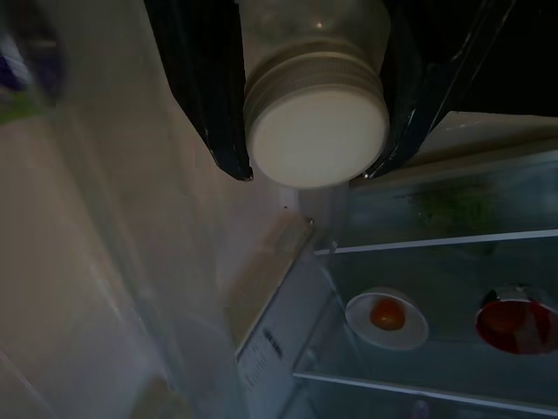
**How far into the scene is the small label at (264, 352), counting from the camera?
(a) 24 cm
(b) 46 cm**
b

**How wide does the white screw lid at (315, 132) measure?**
3 cm.

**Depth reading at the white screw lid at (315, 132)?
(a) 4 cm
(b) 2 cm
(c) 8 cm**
c

